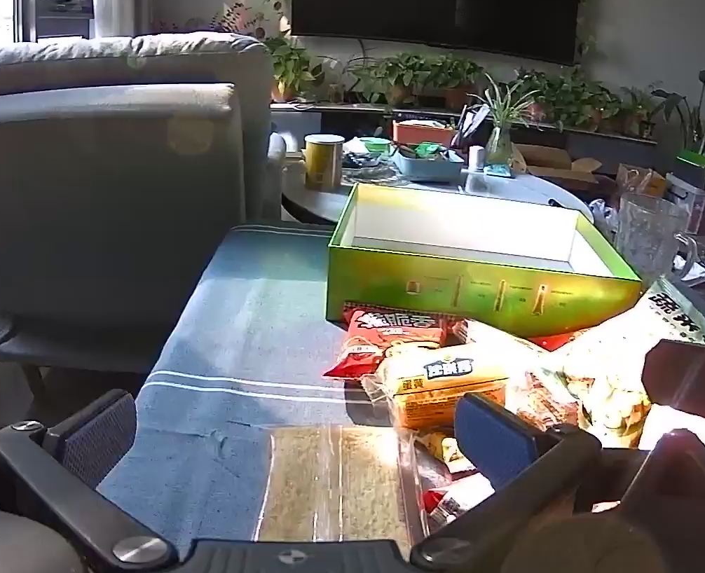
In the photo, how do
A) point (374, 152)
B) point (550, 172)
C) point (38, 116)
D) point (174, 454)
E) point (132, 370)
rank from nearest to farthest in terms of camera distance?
1. point (174, 454)
2. point (38, 116)
3. point (132, 370)
4. point (374, 152)
5. point (550, 172)

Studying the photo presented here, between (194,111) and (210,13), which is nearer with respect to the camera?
(194,111)

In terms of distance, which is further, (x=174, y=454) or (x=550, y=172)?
(x=550, y=172)

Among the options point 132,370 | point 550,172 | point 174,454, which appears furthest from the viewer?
point 550,172

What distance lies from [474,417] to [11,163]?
0.620 meters

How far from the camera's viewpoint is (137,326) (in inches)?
32.82

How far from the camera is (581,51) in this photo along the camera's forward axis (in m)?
2.370

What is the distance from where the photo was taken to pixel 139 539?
6.0 cm

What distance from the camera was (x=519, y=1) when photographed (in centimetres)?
220.4

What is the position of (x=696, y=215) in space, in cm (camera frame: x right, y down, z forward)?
(174.3, -33.8, 219.7)

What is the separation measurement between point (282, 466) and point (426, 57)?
241.5cm

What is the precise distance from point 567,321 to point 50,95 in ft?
1.913

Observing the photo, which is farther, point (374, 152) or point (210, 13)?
point (210, 13)

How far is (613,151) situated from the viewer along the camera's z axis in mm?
2400

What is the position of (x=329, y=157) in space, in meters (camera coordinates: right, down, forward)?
(-0.043, -0.247, 0.984)

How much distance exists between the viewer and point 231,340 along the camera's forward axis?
0.359 meters

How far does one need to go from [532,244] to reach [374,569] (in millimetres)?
512

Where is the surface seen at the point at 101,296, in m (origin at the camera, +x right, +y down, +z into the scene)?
(-0.393, 0.018, 0.759)

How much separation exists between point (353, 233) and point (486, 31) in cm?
220.0

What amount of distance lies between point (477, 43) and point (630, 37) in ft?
3.164

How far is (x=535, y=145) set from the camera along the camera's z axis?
7.529 feet

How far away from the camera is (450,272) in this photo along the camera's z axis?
14.43 inches

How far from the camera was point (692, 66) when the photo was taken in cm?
244.2
